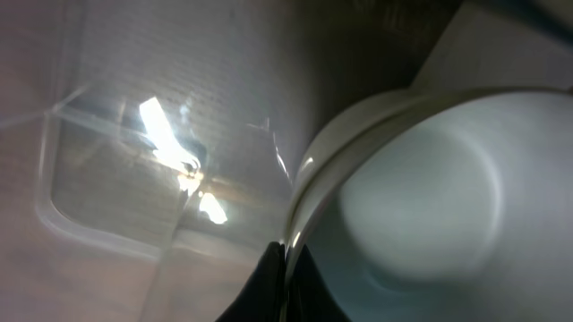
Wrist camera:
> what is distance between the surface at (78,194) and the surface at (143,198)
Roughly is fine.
3 cm.
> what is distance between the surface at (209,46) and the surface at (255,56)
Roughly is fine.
2 cm.
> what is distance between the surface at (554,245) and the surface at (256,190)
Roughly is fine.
14 cm.
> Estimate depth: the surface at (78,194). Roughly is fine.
16 cm.
